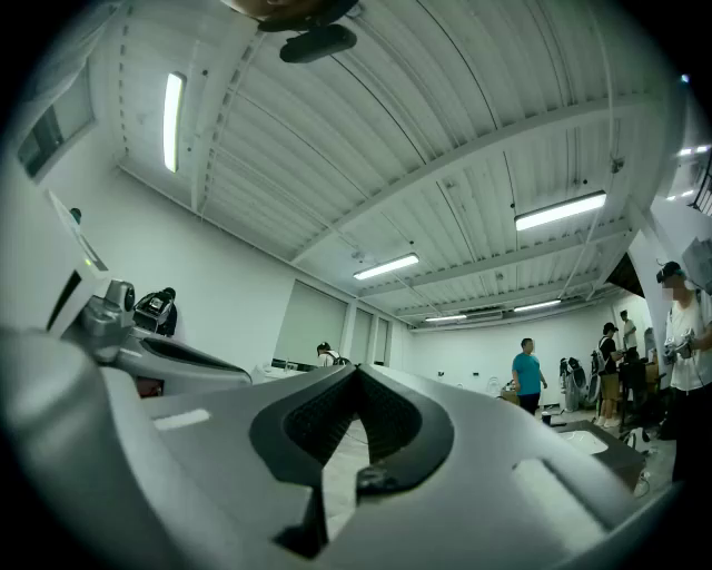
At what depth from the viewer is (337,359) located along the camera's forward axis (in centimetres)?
230.0

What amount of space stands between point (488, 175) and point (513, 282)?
2.577 meters

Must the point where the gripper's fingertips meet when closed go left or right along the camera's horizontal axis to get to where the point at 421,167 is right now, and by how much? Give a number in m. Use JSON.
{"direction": "right", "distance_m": 0.610}

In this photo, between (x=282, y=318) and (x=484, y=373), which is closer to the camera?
(x=282, y=318)

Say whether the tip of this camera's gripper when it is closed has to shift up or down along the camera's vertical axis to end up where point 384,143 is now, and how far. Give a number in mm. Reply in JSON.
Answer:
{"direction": "up", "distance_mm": 1287}

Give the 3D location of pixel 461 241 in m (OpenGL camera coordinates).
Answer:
(1.459, 0.594, -2.126)

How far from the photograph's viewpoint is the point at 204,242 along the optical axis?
2141 mm

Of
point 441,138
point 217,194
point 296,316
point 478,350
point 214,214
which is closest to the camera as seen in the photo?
point 441,138

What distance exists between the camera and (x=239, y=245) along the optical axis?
8.463 ft

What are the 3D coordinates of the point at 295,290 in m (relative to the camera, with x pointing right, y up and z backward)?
(-1.248, -0.138, -3.272)

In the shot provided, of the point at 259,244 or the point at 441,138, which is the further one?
the point at 259,244

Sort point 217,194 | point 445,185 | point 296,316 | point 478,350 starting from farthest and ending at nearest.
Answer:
point 478,350 → point 296,316 → point 217,194 → point 445,185

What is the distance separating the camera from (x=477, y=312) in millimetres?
3816

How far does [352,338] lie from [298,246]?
249.6 centimetres

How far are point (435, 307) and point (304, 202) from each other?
380.7 centimetres

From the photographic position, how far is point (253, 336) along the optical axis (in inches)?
96.89

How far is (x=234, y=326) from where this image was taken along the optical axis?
89.88 inches

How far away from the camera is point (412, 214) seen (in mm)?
1896

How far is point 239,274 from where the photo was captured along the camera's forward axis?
2507 mm

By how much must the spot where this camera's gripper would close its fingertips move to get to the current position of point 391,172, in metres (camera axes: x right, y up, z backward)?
(0.338, 1.153, -1.372)

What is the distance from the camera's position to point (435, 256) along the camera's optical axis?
8.331 feet

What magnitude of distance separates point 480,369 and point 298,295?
4.904 m

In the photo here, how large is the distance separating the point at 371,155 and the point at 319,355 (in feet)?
8.340

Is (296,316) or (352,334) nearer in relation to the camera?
(296,316)

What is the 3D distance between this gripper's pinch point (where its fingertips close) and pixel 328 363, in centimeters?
238.8

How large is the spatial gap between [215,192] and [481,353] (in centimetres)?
657.2

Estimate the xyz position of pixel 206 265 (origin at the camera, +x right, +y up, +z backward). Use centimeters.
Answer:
(-238.4, 27.8, -213.1)
